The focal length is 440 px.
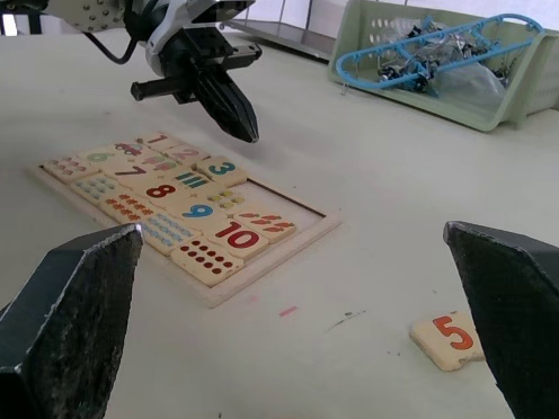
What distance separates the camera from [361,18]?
0.64m

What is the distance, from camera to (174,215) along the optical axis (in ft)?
0.91

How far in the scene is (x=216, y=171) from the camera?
0.34m

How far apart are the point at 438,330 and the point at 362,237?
88mm

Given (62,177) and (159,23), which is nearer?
(62,177)

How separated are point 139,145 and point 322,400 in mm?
263

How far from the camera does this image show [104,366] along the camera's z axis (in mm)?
76

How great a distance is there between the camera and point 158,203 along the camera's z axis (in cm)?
28.9

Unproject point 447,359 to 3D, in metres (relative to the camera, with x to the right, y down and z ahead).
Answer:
(0.077, 0.069, 0.205)

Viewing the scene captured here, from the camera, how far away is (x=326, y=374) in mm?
193

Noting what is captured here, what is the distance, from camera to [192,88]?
0.37 metres

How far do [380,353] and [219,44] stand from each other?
27.7cm

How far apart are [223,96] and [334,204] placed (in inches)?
5.00

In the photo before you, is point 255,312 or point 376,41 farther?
point 376,41

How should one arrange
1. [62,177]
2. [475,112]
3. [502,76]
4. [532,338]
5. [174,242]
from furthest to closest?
[502,76], [475,112], [62,177], [174,242], [532,338]

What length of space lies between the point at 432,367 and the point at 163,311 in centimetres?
12.8

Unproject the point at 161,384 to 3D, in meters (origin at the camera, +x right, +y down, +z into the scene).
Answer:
(-0.048, 0.071, 0.175)

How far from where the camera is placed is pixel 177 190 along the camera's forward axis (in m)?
0.31

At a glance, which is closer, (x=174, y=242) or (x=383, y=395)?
(x=383, y=395)

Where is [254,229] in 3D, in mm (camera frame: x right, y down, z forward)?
(-16, 13, 277)

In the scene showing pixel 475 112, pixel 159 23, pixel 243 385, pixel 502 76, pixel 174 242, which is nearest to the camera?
pixel 243 385

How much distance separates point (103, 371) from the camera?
0.08 metres

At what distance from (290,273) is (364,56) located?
0.46 metres
